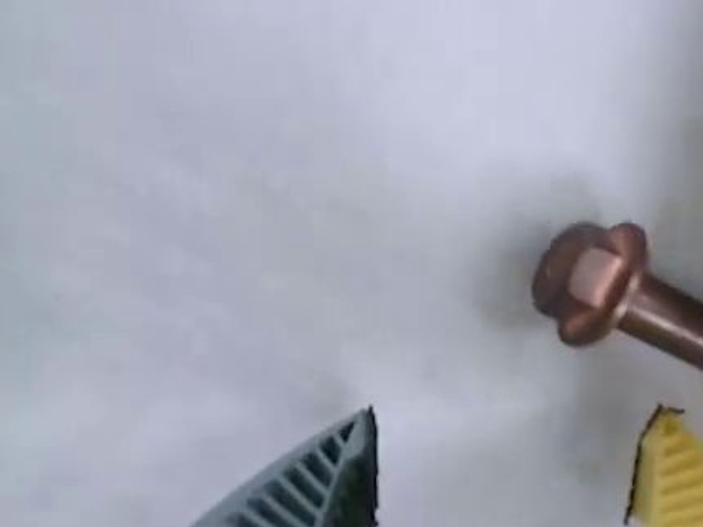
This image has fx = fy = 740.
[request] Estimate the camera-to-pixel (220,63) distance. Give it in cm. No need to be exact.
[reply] 12 centimetres
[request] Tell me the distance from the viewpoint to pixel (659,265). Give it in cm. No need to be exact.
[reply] 12 centimetres
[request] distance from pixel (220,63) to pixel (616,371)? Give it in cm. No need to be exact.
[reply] 8 centimetres
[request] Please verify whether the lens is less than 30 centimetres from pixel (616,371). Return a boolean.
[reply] true
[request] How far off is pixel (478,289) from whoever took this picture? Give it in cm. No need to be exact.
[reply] 12 centimetres
